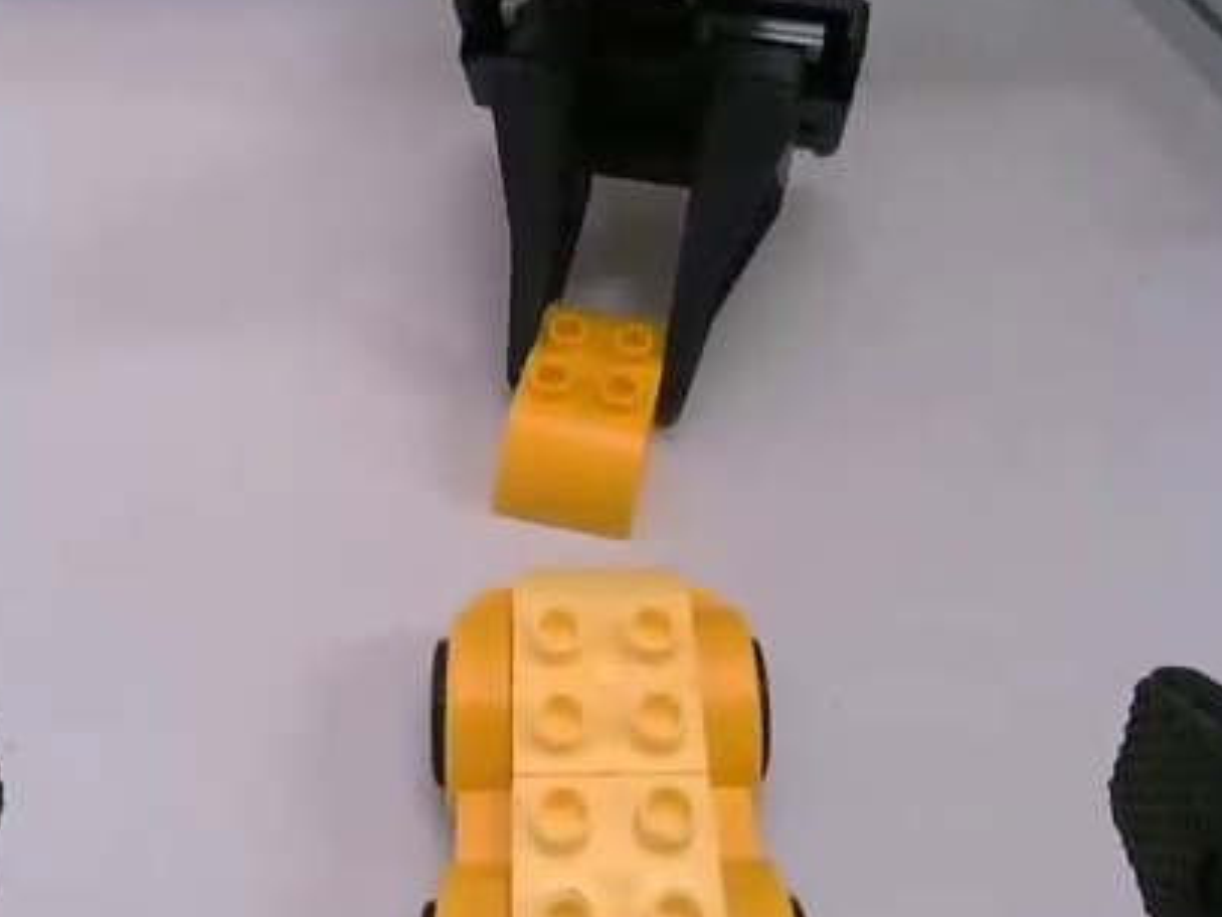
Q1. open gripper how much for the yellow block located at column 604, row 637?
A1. around 3.1 centimeters

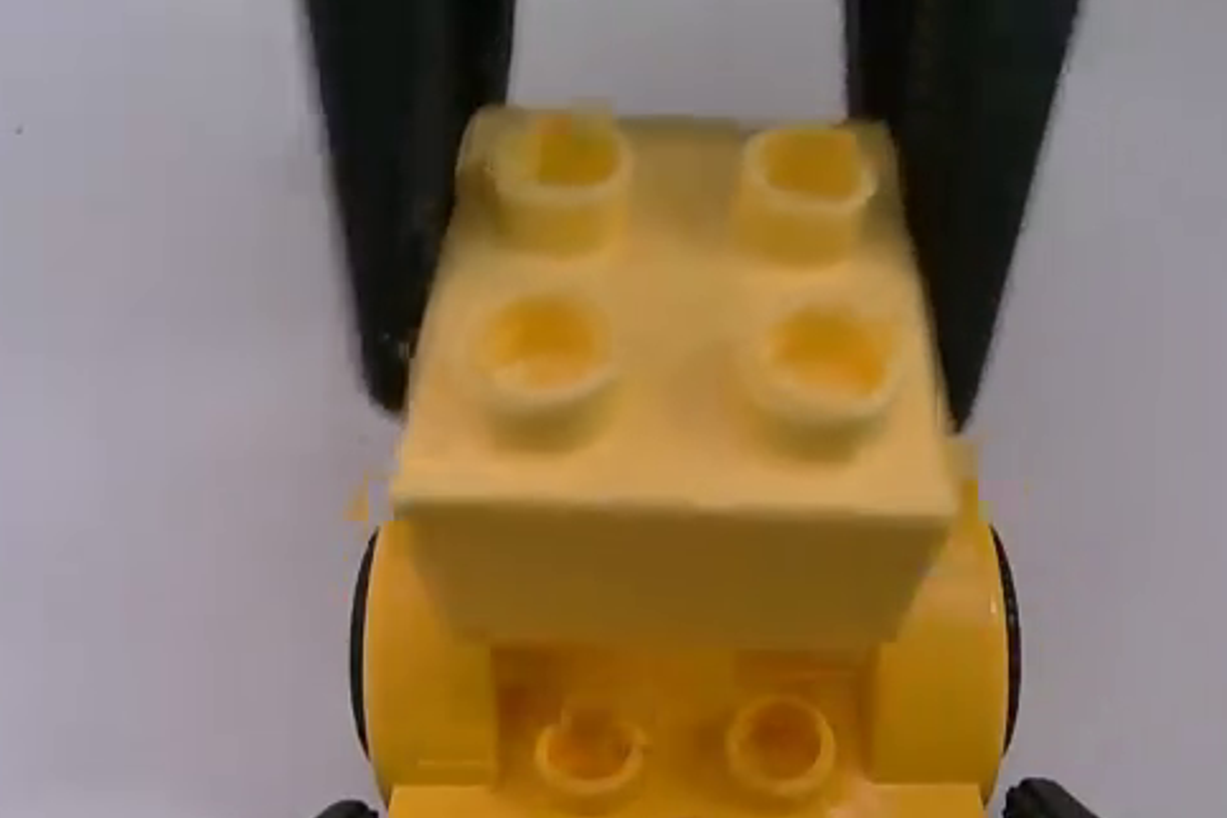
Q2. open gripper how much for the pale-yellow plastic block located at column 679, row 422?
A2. around 3.2 centimeters

